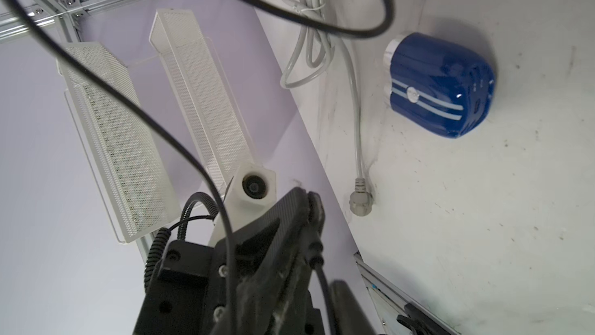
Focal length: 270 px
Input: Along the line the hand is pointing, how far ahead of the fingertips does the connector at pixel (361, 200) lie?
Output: About 24.6 centimeters
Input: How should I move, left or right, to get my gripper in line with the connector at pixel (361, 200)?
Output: Right
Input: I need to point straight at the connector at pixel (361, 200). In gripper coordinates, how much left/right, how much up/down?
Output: 9.8 centimeters right and 15.4 centimeters down
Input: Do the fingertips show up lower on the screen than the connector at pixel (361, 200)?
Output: Yes
